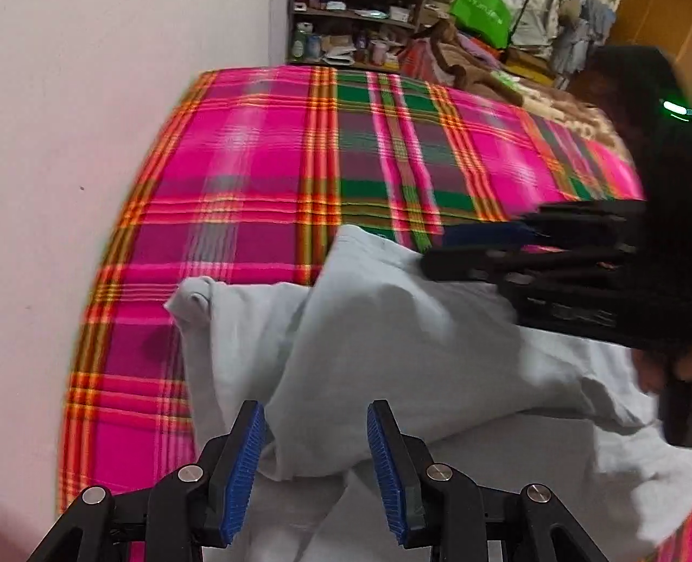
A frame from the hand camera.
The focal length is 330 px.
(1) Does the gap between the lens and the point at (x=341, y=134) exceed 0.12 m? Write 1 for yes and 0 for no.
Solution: 1
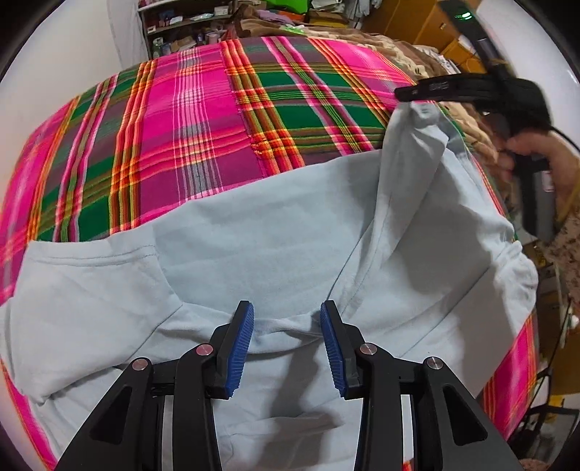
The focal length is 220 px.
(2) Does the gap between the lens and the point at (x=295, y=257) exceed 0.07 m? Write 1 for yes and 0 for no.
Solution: 1
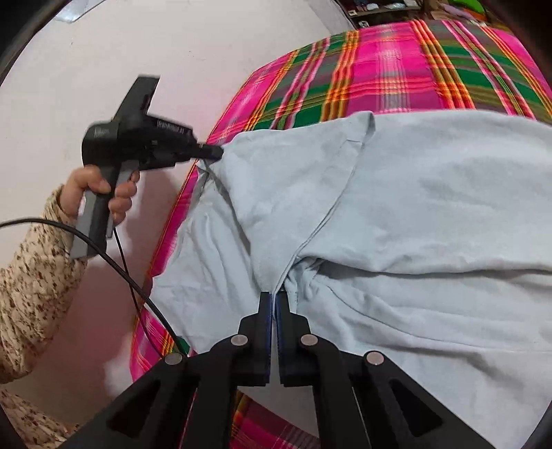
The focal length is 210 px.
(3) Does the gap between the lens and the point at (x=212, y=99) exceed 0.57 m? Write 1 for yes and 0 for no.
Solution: 0
